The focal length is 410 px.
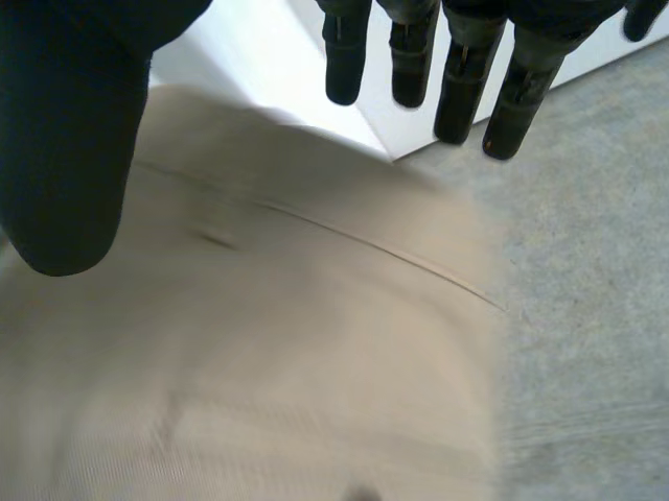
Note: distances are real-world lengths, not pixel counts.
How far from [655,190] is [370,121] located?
1.575ft

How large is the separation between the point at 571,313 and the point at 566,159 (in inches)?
10.83

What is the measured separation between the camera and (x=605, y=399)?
0.496 metres

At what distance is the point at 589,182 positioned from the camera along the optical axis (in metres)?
0.642

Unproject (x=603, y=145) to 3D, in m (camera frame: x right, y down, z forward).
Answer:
(0.442, -0.165, 0.660)

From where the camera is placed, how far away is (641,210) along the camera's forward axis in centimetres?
58.1

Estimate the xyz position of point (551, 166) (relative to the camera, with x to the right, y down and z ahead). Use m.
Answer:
(0.372, -0.136, 0.691)

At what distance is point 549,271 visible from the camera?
0.606 metres

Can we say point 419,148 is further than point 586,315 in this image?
Yes

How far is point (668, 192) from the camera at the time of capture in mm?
575

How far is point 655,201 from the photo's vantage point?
22.70 inches

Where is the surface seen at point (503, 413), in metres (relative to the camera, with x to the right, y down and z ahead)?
(0.230, 0.223, 0.545)

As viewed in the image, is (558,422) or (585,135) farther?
(585,135)

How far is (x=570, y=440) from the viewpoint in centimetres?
49.3

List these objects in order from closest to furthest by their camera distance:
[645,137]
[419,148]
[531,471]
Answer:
1. [531,471]
2. [645,137]
3. [419,148]

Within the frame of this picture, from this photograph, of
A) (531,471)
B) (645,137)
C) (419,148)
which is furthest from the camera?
(419,148)

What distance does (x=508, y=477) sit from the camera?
507mm

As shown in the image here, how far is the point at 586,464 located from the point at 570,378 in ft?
0.327

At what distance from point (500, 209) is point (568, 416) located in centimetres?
33.8

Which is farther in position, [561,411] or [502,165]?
[502,165]

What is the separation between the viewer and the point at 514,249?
0.651 m

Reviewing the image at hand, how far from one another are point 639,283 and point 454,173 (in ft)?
1.180

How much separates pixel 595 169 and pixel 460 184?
21.6 cm
